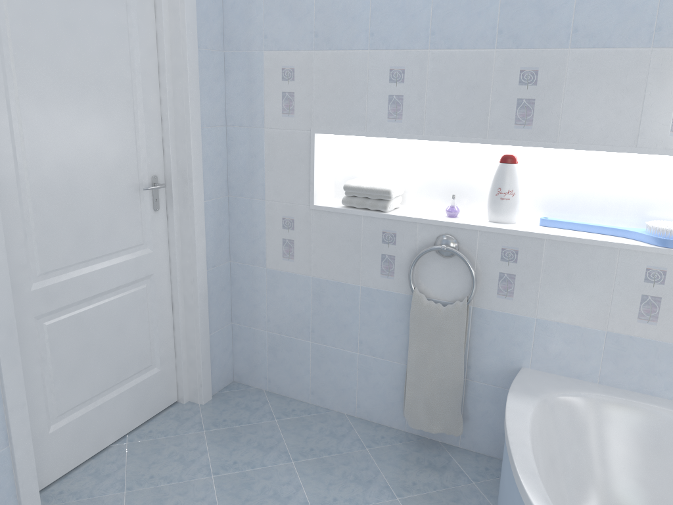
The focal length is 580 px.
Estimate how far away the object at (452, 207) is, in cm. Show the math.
Endpoints: (455, 196), (447, 215)
True span ≈ 8.7 cm
Apparent span = √((455 - 447)² + (215 - 196)²) = 21 px
Distance from the camera = focal length × true span / apparent span = 580 × 8.7 / 21 = 240.3 cm
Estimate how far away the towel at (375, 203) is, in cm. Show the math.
Endpoints: (342, 204), (401, 203)
True span ≈ 26.1 cm
Apparent span = √((401 - 342)² + (204 - 203)²) = 59 px
Distance from the camera = focal length × true span / apparent span = 580 × 26.1 / 59 = 256.6 cm
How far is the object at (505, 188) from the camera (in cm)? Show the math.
Endpoints: (508, 154), (501, 223)
True span ≈ 27.5 cm
Apparent span = √((508 - 501)² + (223 - 154)²) = 69 px
Distance from the camera = focal length × true span / apparent span = 580 × 27.5 / 69 = 231.2 cm
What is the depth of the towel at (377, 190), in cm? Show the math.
Endpoints: (343, 186), (404, 191)
True span ≈ 26.9 cm
Apparent span = √((404 - 343)² + (191 - 186)²) = 61 px
Distance from the camera = focal length × true span / apparent span = 580 × 26.9 / 61 = 255.8 cm
